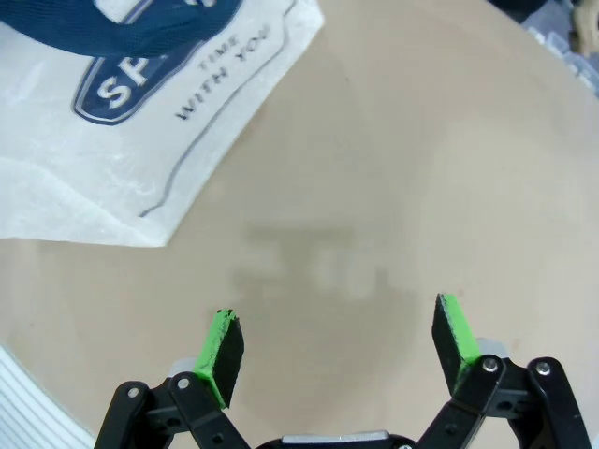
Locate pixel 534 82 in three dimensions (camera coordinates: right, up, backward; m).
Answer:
(0.249, 0.157, -0.273)

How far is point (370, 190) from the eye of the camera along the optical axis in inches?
10.03

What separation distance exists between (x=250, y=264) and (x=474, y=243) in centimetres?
18.2

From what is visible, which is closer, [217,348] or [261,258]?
[217,348]

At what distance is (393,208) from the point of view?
255mm

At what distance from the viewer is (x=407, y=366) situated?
245 millimetres

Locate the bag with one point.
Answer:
(123, 140)

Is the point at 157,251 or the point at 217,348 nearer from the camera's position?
the point at 217,348

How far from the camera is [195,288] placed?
0.800ft

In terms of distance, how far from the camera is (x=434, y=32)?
272 mm

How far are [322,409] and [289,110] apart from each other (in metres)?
0.237

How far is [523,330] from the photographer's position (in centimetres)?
25.1

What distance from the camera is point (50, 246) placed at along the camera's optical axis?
0.789ft

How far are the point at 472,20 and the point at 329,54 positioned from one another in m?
0.173

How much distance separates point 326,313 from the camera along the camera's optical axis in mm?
246

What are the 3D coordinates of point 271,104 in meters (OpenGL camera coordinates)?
(-0.023, 0.101, -0.257)

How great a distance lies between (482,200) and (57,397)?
1.388ft
